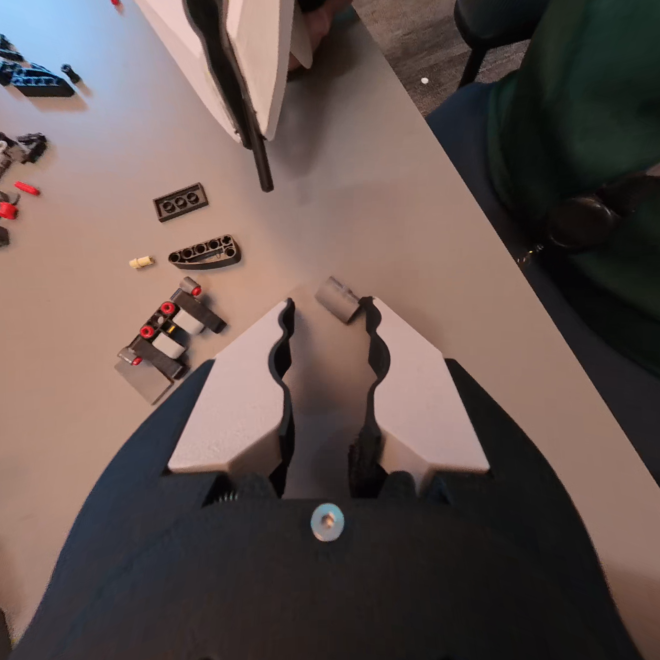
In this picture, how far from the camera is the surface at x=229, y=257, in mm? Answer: 159mm
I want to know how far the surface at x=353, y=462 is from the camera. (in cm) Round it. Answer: 14cm
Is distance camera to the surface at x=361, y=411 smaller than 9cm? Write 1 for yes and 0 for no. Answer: 0
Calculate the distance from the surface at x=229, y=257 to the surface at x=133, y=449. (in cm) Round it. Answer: 12cm
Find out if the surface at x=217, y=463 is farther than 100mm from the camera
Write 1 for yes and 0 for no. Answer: 0
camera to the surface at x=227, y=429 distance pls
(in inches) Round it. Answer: 3in
